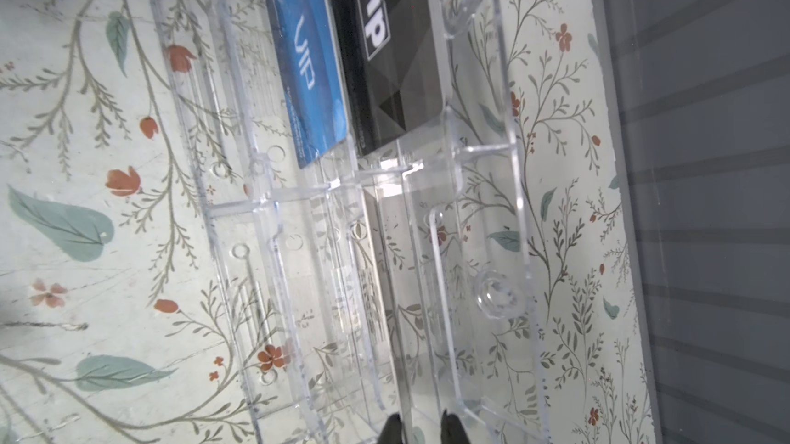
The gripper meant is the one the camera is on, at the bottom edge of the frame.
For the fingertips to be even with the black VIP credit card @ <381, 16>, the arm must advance 5.3cm.
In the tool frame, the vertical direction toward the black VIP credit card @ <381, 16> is up.
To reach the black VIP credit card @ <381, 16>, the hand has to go left.
